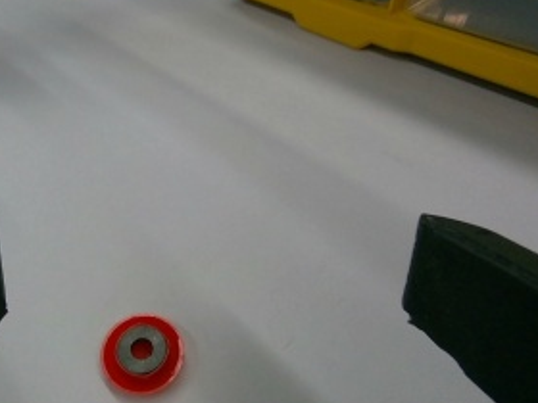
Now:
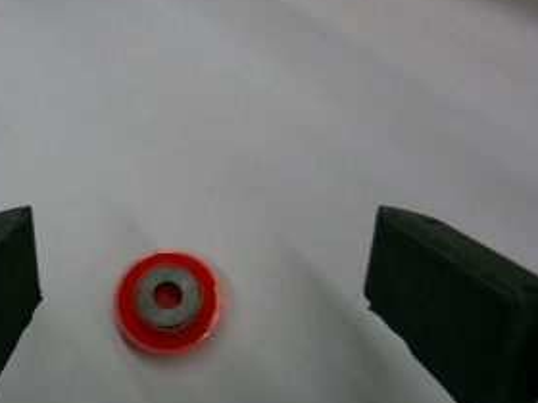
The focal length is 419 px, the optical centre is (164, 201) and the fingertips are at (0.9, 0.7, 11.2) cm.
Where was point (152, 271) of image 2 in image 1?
[130, 330]
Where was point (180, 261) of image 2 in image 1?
[151, 322]
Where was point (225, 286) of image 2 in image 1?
[187, 341]
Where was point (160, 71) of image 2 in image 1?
[134, 171]
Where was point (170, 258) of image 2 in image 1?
[143, 320]
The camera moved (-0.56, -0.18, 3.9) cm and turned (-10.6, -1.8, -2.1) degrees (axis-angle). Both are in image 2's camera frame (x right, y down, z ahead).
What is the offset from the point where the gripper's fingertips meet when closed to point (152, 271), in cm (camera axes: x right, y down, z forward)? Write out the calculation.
Match in image 1: (130, 330)
Lens distortion: small
Without the rotation = (130, 330) rotated by (10.6, 1.8, 2.1) degrees = (141, 248)
Parallax in y = 248 - 271 = -23 px
Pixels from centre = 248 - 201 = 47 px
Depth = (focal length * move down - pixels from centre * move ahead) / parallax = (419 * (-0.18) - 47 * 3.9) / (-23) = (-75.42 - 183.3) / (-23) = -258.72 / (-23) = 11.2 cm
Right of the camera = (x - centre x) * depth / focal length = (152 - 164) * 11.2 / 419 = -0.3 cm
Down from the camera = (y - centre y) * depth / focal length = (271 - 201) * 11.2 / 419 = 1.9 cm
From the fingertips = (right, down, depth) - fingertips = (-0.3, 1.9, 11.2) - (0.9, 0.7, 11.2) = (-1.2, 1.2, 0.0) cm
Would closing now pinch that exact spot? maybe
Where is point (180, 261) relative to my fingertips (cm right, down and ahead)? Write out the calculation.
Match in image 1: (151, 322)
Lens distortion: small
Without the rotation = (151, 322) rotated by (10.6, 1.8, 2.1) degrees = (162, 241)
Parallax in y = 241 - 261 = -20 px
Pixels from centre = 241 - 201 = 40 px
Depth = (focal length * move down - pixels from centre * move ahead) / parallax = (419 * (-0.18) - 40 * 3.9) / (-20) = (-75.42 - 156) / (-20) = -231.42 / (-20) = 11.6 cm
Right of the camera = (x - centre x) * depth / focal length = (180 - 164) * 11.6 / 419 = 0.4 cm
Down from the camera = (y - centre y) * depth / focal length = (261 - 201) * 11.6 / 419 = 1.7 cm
From the fingertips = (right, down, depth) - fingertips = (0.4, 1.7, 11.6) - (0.9, 0.7, 11.2) = (-0.5, 1.0, 0.4) cm
Would closing now pinch that exact spot? maybe
